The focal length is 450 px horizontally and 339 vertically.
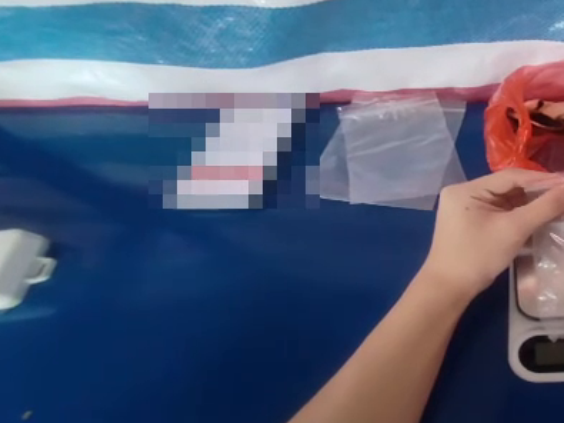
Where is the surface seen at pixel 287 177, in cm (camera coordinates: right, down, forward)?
(0.3, -4.4, 51.1)

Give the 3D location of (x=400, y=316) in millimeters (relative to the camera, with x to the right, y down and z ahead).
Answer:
(60, 82, 276)

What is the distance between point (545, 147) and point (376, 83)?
0.19 m

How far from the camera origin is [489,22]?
1.189 feet

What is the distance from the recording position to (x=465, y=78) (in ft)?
1.40

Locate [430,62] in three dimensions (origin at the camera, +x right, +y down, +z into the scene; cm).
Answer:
(12.1, -19.1, 43.1)

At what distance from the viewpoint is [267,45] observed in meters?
0.45

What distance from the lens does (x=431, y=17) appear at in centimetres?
37.5

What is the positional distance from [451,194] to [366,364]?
0.13 meters

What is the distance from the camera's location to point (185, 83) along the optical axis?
1.825ft

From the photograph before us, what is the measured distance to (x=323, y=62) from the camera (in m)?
0.47

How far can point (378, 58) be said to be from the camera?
0.45 metres

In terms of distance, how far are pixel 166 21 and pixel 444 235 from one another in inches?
13.32

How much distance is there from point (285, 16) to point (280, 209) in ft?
0.76

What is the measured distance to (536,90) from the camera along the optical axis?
40.3cm

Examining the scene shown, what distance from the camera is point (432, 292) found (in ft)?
0.89
